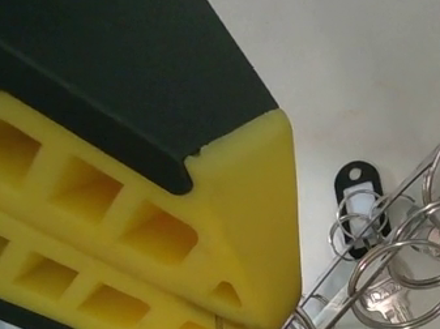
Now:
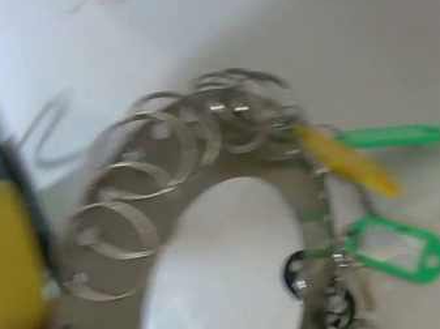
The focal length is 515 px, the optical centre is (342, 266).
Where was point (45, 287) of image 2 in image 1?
moved
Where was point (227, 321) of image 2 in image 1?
hidden
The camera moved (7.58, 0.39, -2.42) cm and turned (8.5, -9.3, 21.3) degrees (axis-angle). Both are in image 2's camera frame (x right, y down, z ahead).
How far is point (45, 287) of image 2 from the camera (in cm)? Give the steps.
Match in image 1: it moved, so can't triangulate
Estimated depth ≈ 11.3 cm
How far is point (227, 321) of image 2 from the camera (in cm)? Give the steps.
Match in image 1: hidden, so can't triangulate
Estimated depth ≈ 27.2 cm
